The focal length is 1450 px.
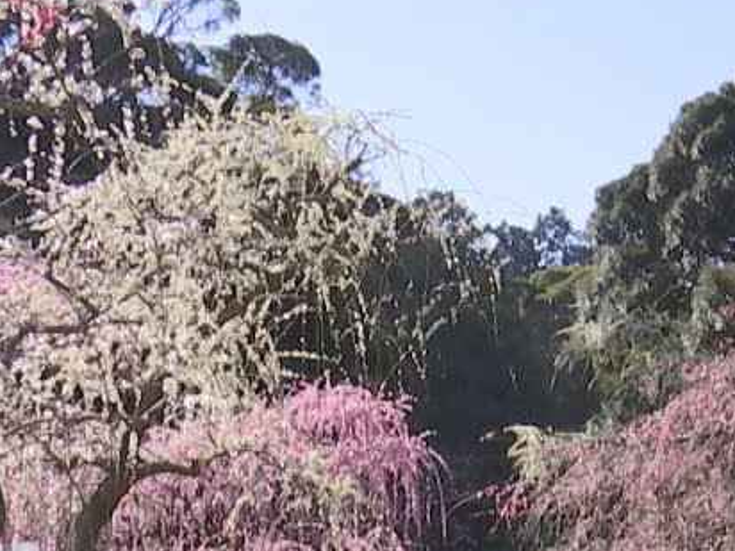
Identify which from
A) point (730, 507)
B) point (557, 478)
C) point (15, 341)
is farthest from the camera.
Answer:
point (557, 478)

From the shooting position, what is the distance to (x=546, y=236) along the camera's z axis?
27.7 meters

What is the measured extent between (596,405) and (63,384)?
1179 centimetres

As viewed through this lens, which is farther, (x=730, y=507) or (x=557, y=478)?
(x=557, y=478)

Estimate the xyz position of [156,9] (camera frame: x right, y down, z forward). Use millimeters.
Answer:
(-732, -940, 5439)

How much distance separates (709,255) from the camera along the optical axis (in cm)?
1519

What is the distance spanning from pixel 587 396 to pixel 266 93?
11.6 meters

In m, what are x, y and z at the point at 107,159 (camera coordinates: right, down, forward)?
(-1.04, -0.47, 6.27)

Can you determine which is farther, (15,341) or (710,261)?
(710,261)

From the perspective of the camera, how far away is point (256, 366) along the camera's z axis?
7.05 m

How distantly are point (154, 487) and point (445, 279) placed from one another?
8.51 ft

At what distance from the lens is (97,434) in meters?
6.25

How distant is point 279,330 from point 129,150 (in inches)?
122

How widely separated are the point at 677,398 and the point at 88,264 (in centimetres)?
594

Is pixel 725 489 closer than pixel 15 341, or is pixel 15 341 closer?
pixel 15 341

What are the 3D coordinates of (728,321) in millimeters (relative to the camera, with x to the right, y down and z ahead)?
(3120, 395, 12302)

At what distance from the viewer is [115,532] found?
979 centimetres

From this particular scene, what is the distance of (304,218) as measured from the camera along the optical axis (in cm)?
597

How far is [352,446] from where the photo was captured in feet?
33.2

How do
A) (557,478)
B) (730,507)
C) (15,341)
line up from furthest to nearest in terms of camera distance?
(557,478) → (730,507) → (15,341)

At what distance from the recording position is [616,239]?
16.2 meters

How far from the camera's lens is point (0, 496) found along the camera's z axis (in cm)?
499

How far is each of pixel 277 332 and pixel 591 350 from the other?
6.75 m
